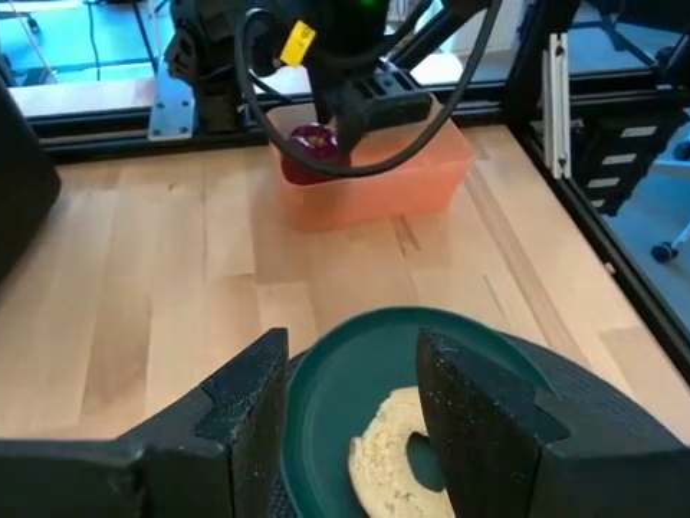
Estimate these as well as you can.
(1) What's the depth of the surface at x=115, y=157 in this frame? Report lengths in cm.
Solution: 51.4 cm
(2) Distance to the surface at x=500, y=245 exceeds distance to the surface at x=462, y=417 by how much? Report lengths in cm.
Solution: 38.6 cm
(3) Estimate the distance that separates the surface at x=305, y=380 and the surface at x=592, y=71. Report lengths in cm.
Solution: 58.8 cm
